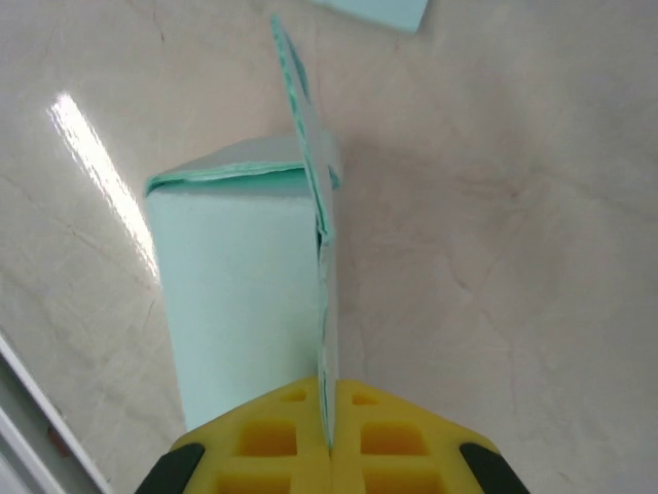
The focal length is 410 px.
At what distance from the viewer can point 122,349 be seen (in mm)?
222

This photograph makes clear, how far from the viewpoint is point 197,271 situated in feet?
0.317

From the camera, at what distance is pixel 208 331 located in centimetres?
10.2

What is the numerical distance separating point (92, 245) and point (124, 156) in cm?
5.0

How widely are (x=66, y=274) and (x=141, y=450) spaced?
110 mm

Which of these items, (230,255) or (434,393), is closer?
(230,255)

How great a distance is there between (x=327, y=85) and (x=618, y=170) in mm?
159

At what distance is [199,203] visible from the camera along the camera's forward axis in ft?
0.297

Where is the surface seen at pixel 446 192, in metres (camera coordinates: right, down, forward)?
(0.064, -0.029, 0.212)

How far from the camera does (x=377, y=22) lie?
19.7 cm

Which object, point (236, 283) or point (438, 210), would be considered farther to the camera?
point (438, 210)

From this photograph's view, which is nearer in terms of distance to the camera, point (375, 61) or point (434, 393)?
point (375, 61)

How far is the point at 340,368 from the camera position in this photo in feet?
0.743

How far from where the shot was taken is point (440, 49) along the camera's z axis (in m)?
0.200

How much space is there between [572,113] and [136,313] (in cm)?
25.3

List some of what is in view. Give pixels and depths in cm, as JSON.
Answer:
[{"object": "folded box", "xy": [238, 310], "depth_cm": 9.9}]

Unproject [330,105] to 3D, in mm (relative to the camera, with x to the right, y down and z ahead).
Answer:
(3, -72, 203)

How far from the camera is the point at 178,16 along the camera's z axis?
195 mm
